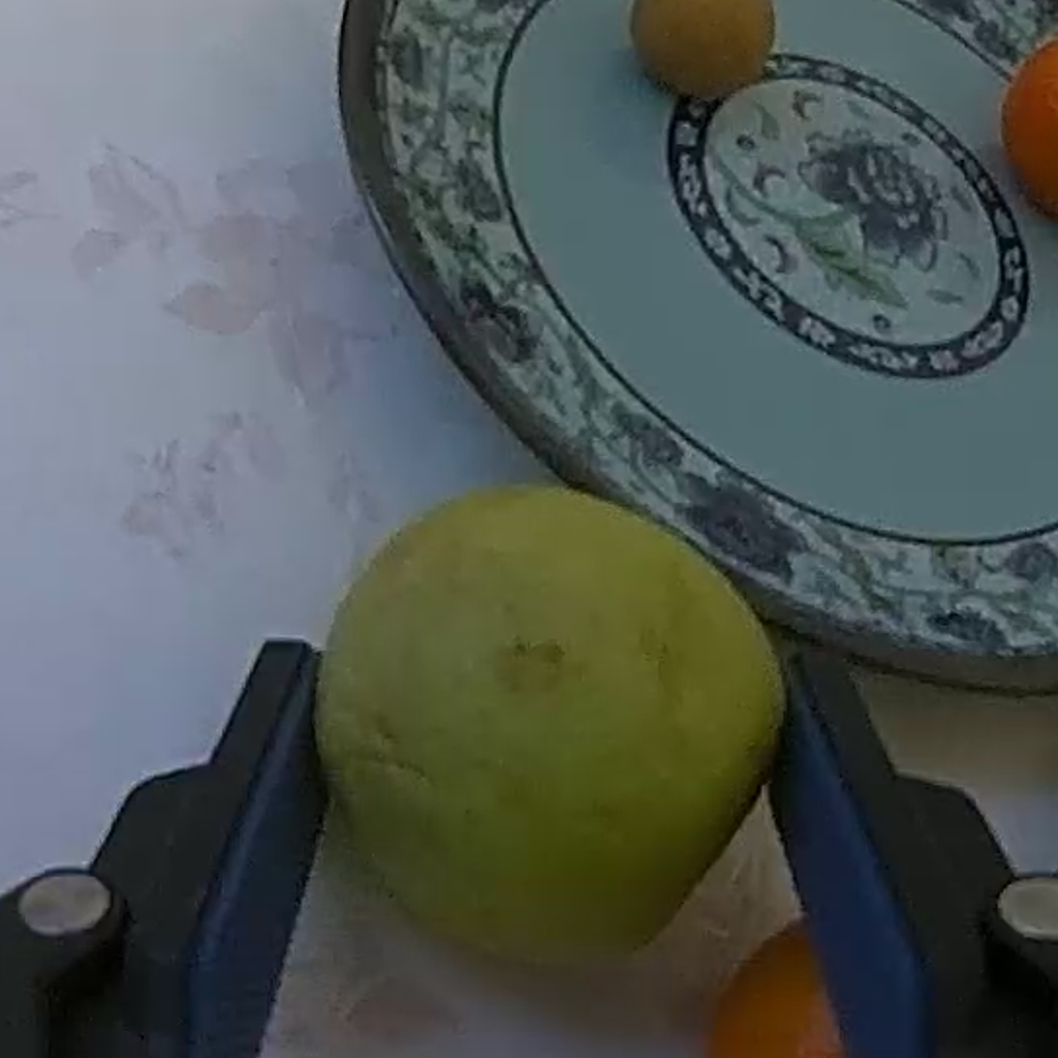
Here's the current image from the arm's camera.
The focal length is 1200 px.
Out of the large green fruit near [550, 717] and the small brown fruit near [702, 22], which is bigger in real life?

large green fruit

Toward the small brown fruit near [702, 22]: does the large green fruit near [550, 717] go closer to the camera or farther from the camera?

farther

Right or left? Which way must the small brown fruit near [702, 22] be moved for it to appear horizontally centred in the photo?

left

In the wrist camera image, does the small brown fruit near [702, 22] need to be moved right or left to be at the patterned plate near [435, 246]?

left

